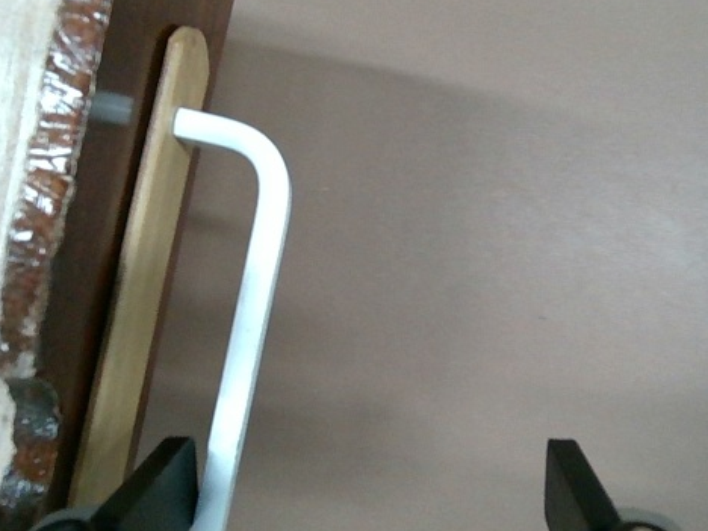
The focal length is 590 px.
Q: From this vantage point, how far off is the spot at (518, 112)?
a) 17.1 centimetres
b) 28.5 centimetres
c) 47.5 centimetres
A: b)
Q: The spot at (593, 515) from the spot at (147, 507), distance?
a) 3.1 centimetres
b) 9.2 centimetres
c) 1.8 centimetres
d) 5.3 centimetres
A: b)
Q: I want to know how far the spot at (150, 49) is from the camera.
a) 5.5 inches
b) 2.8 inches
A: a)
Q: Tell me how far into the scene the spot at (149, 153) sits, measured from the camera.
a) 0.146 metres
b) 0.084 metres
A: a)
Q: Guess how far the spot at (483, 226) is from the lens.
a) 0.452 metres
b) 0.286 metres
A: b)
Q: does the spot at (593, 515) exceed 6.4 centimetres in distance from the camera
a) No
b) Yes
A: b)
